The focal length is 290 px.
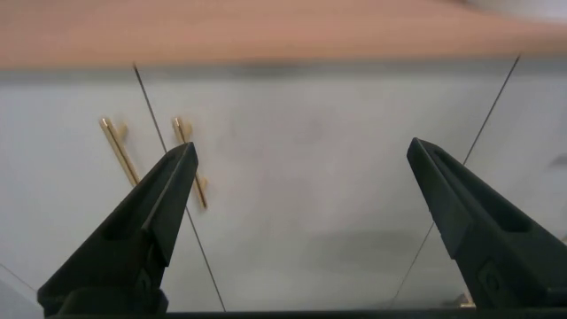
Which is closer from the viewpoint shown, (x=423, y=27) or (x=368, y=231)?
(x=423, y=27)

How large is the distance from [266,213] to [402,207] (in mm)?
215

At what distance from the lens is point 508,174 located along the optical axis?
0.407 metres

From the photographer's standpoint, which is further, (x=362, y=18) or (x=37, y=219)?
(x=37, y=219)

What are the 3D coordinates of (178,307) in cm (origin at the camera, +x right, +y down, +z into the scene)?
(-24.8, 34.6, 67.9)

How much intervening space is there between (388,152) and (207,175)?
24.3cm

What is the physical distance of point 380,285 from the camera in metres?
0.628

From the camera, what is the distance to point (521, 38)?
0.879 ft

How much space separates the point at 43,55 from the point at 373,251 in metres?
0.547

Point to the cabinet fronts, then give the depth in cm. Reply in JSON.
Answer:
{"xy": [309, 177], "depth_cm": 39.9}

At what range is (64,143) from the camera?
0.350m

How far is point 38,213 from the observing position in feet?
1.442

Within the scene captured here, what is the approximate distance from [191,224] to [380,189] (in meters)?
0.302

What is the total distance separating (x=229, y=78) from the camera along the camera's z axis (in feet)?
0.976

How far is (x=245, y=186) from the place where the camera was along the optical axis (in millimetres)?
409

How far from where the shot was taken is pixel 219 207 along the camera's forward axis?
0.439 meters

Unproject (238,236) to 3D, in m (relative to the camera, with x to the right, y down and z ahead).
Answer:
(-0.074, 0.126, 0.491)

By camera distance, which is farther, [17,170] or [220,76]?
[17,170]
